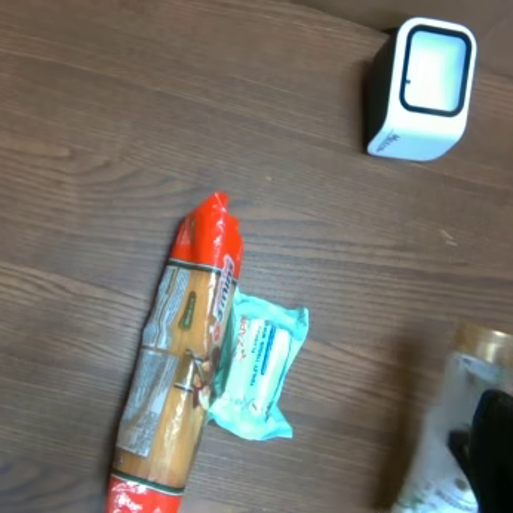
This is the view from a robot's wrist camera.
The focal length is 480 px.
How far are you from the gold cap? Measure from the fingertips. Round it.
~37 centimeters
